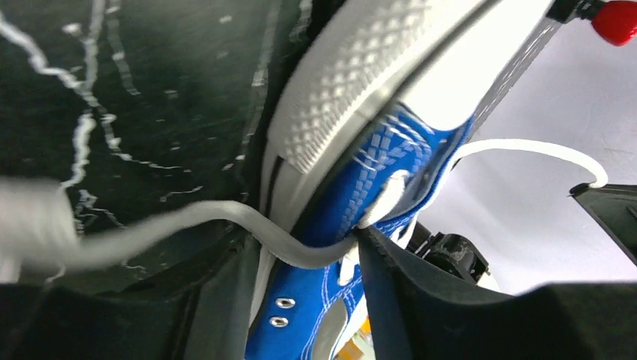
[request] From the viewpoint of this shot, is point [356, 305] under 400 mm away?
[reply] Yes.
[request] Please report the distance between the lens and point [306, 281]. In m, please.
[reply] 0.143
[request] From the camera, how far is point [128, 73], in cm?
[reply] 6.5
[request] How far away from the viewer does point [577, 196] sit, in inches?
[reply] 10.8
